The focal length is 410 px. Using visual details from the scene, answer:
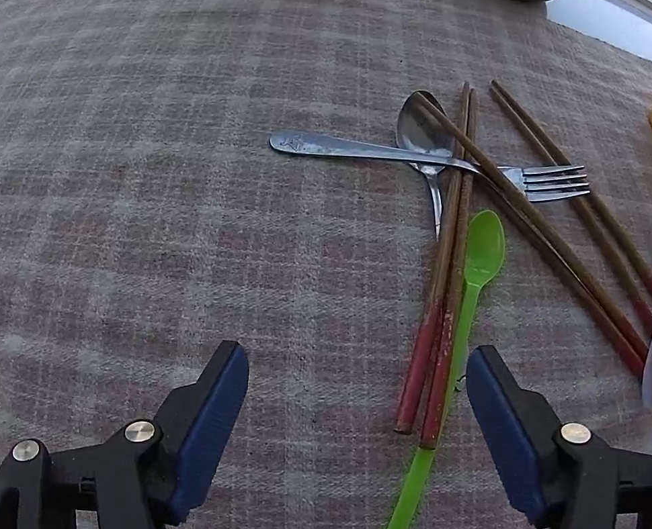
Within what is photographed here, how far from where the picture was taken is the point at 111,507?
0.177 feet

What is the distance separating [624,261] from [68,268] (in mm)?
317

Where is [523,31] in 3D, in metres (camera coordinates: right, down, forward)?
(0.177, -0.210, 0.301)

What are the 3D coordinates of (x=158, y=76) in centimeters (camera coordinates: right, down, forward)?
(-11.0, -11.9, 23.2)

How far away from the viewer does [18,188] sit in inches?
7.49

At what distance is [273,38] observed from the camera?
10.07 inches

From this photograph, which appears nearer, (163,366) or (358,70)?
(163,366)

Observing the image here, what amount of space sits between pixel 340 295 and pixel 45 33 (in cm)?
32.6

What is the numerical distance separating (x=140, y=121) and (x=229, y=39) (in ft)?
0.297

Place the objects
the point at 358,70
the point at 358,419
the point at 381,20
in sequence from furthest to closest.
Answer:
the point at 381,20, the point at 358,70, the point at 358,419

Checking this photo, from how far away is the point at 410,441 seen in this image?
0.163 metres

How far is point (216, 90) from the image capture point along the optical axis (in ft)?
0.756

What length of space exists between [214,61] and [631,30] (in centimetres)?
52.3

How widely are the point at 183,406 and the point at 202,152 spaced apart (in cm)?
16.1

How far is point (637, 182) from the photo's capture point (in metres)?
0.242

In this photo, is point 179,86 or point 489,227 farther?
point 179,86

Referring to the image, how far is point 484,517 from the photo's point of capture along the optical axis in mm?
150

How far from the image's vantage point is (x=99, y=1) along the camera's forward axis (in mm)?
268

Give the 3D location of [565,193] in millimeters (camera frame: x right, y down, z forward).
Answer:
(143, -41, 216)

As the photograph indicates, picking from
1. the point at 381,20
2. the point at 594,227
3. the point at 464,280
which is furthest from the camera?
the point at 381,20

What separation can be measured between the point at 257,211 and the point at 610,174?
0.243 metres

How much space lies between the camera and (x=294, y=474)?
0.153 m

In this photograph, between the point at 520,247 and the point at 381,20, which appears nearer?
the point at 520,247
